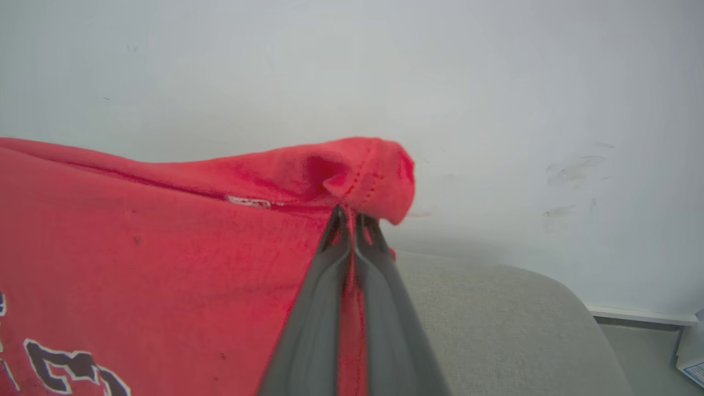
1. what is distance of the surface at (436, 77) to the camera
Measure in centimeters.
39.6 cm.
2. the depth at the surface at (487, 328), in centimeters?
32.6 cm.
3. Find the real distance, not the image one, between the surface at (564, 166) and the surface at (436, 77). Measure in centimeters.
28.1 cm.
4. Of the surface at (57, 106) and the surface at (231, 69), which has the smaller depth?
The surface at (231, 69).
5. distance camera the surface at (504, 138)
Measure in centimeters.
43.8 cm.
